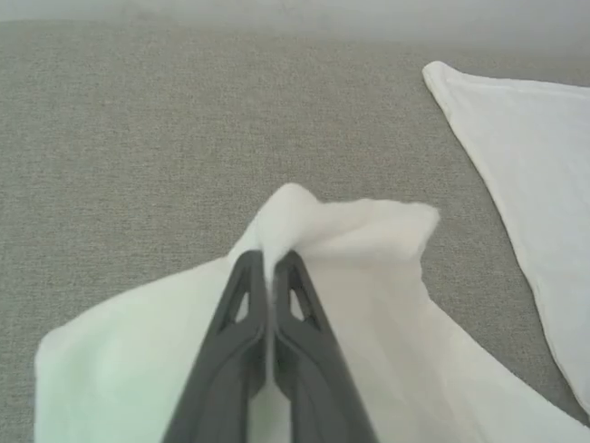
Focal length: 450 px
Seen from the camera, the bench at 70,110 lies at a depth of 31 cm.
The spot at pixel 583,257 is at a depth of 29 cm.
Seen from the camera, the spot at pixel 418,68 lies at a depth of 38 cm.
